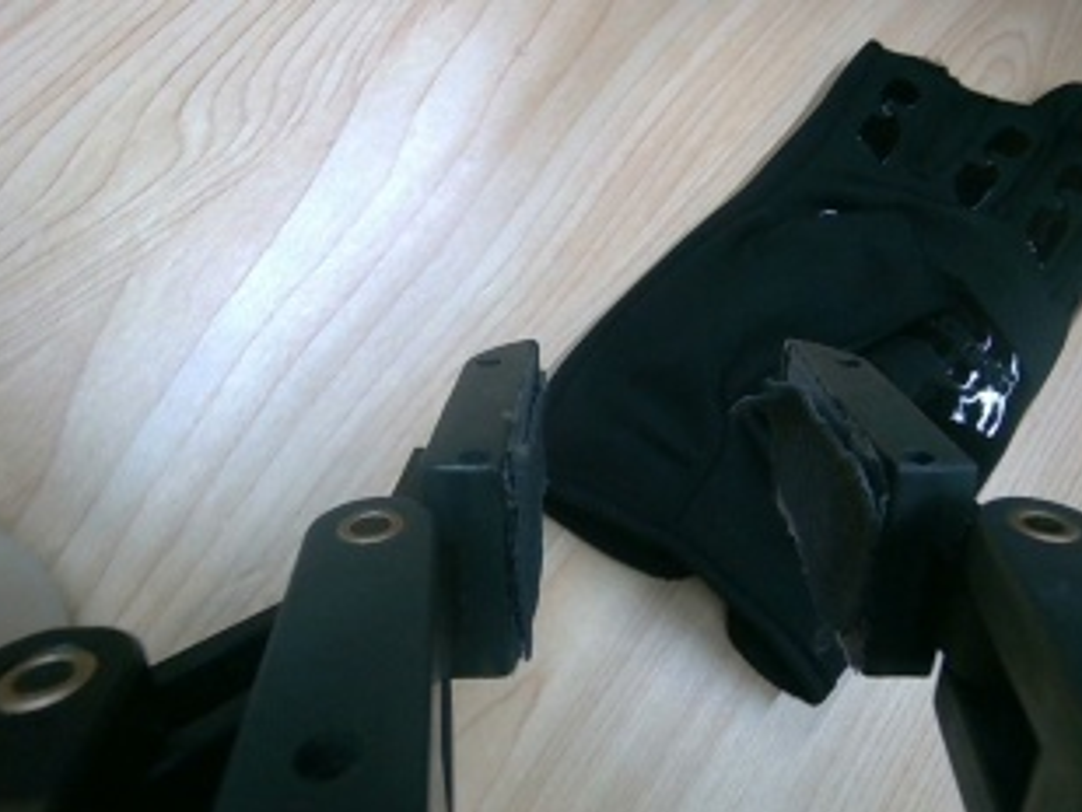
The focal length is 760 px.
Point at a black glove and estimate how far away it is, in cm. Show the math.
Pixel: (912, 246)
Edge pixels: (709, 220), (1007, 434)
Apparent span = √((1007 − 709)² + (434 − 220)²) = 367 px
Actual span ≈ 9.9 cm
Depth = focal length × actual span / apparent span = 760 × 9.9 / 367 = 20.5 cm
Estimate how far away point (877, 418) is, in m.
0.088
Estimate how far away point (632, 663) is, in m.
0.176
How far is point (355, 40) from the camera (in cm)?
21.2
